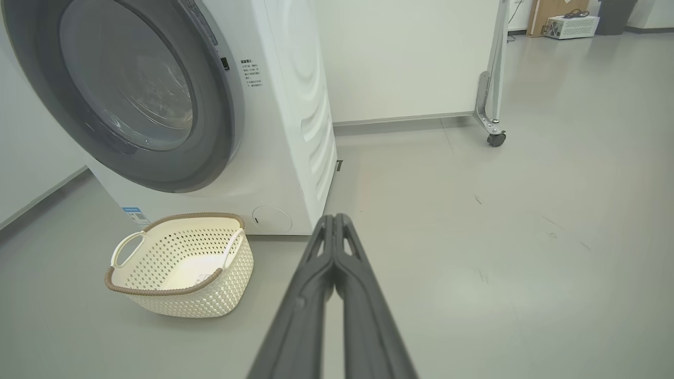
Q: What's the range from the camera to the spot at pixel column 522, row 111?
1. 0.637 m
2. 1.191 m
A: 2. 1.191 m
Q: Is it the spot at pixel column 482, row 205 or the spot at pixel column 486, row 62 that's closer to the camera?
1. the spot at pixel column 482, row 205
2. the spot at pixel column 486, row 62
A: 1. the spot at pixel column 482, row 205
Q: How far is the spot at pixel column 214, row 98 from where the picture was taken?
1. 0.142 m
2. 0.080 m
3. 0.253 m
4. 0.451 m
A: 4. 0.451 m
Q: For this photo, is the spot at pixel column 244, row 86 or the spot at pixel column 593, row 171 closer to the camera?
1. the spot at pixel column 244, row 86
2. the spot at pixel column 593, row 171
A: 1. the spot at pixel column 244, row 86
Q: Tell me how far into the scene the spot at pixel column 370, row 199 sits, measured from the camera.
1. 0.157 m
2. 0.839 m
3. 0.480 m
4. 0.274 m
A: 2. 0.839 m
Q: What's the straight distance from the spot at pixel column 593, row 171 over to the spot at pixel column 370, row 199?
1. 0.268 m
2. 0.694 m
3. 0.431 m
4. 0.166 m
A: 2. 0.694 m
